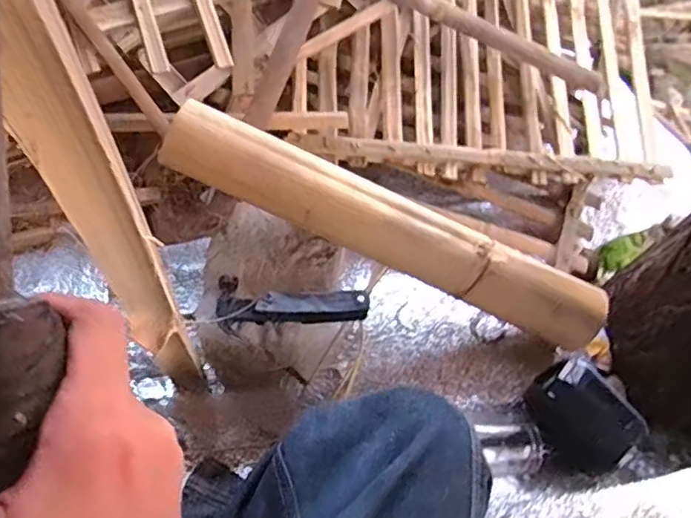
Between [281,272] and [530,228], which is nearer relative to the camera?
[281,272]

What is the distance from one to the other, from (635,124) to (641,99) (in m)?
0.039

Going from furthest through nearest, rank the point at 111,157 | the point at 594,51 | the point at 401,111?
the point at 594,51, the point at 401,111, the point at 111,157

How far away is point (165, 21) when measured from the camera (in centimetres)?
81.4

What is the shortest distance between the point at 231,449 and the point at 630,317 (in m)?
0.467

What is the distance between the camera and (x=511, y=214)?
2.624 ft

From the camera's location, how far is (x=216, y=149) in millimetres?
599

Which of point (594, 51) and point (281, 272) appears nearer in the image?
point (281, 272)

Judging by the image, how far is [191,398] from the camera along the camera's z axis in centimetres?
66.2

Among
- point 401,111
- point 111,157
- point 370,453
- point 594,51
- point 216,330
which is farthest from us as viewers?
point 594,51

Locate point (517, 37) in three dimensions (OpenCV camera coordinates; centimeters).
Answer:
(22.2, -28.7, 77.8)

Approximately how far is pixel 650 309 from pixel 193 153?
1.673ft

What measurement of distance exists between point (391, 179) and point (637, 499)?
49.0cm

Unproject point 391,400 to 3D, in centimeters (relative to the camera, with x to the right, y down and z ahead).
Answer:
(4.0, 12.5, 52.3)

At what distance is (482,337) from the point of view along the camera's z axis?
713 millimetres

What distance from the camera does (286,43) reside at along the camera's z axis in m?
0.686

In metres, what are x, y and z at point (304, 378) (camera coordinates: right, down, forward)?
(-0.047, 0.135, 0.664)

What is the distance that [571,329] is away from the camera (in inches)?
25.65

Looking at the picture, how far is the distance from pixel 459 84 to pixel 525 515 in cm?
52.3

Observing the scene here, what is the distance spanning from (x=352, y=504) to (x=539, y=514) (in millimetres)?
245

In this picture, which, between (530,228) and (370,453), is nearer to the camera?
(370,453)

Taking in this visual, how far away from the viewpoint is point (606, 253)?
0.920 m

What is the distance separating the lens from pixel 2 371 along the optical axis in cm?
16.6
